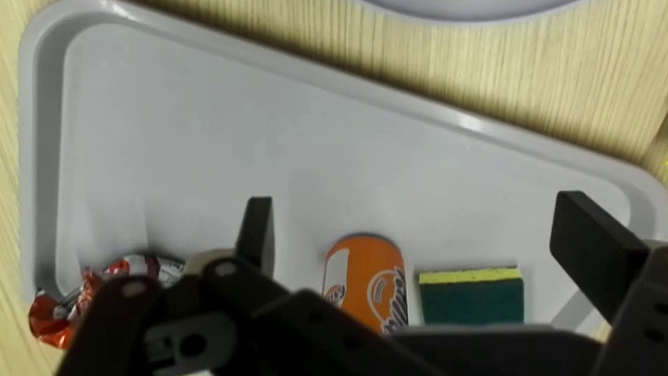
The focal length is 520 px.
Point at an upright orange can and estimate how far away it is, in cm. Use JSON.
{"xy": [363, 278], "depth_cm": 32.7}
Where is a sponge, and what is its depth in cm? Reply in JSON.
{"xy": [471, 301], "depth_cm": 36.6}
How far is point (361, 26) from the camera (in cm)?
28.9
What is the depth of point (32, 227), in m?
0.35
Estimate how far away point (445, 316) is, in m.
0.37
